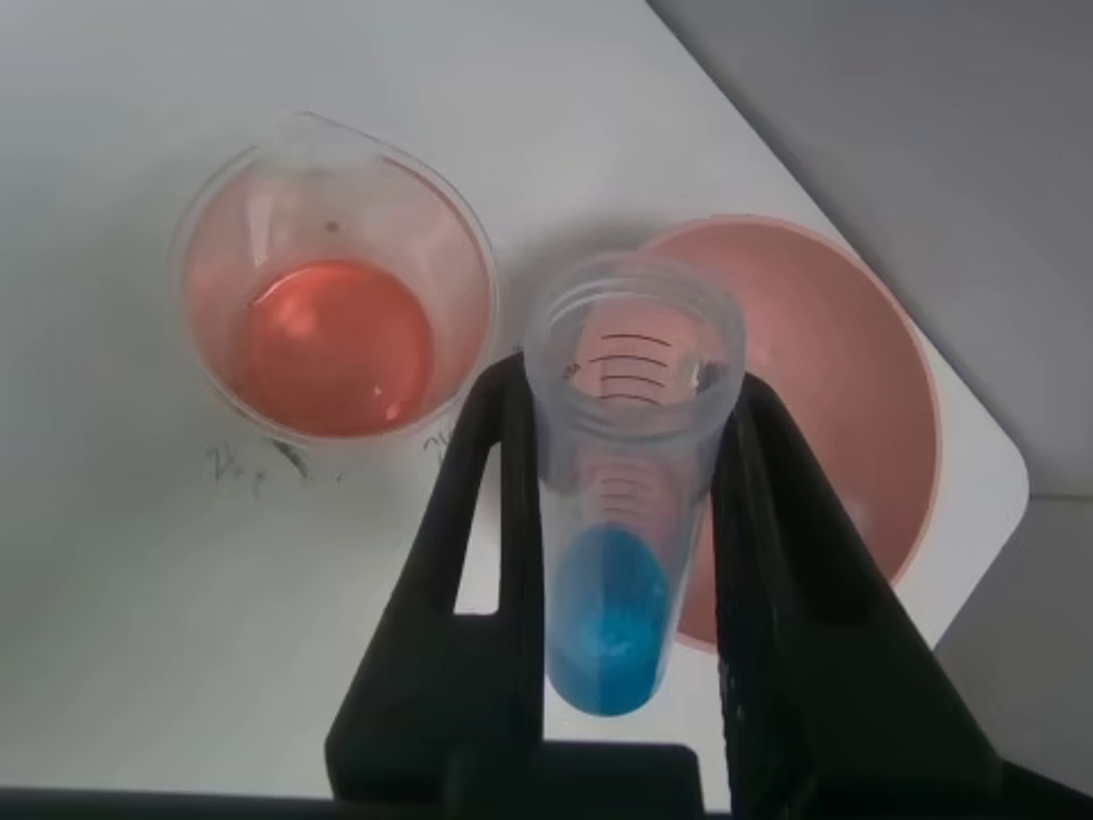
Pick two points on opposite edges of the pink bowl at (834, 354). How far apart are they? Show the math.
True size ~ 12.7 cm
Opposite edges: (728, 218), (933, 497)
Size in the image = sqrt((933 - 728)**2 + (497 - 218)**2) = 346 px
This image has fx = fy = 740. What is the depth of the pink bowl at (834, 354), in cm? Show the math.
Distance = focal length * true size / size in the image = 740 * 12.7 / 346 = 27.2 cm
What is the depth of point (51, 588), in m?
0.248
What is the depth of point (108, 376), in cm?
25.8
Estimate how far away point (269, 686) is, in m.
0.266
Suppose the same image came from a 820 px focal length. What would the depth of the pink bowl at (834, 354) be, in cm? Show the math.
Distance = focal length * true size / size in the image = 820 * 12.7 / 346 = 30.1 cm
